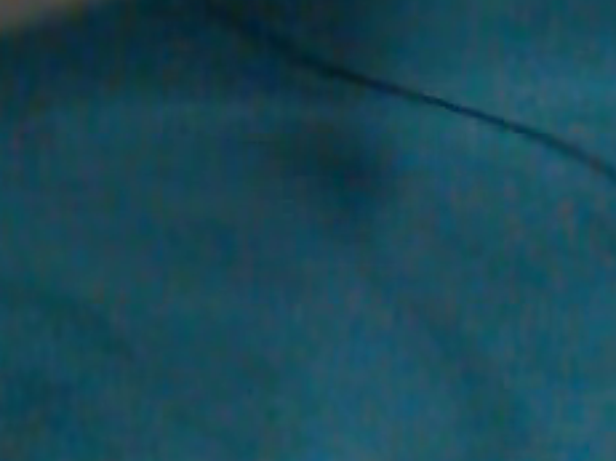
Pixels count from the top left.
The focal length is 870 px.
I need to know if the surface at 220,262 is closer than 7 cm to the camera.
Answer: Nope.
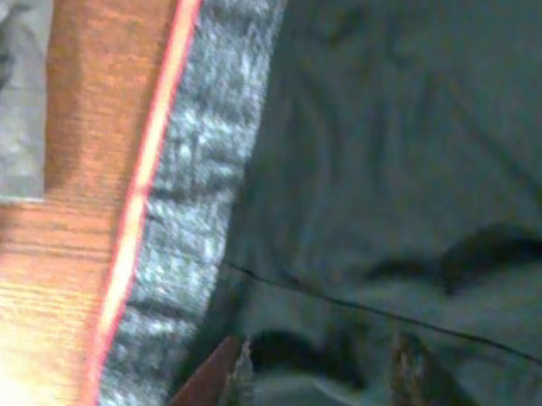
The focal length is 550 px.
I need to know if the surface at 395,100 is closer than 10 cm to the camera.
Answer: Nope.
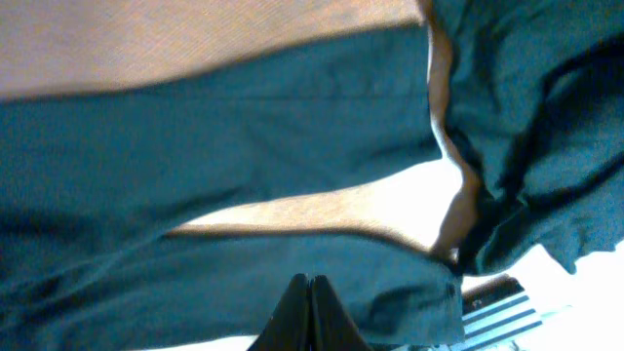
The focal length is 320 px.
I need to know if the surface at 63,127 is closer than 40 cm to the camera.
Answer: Yep.
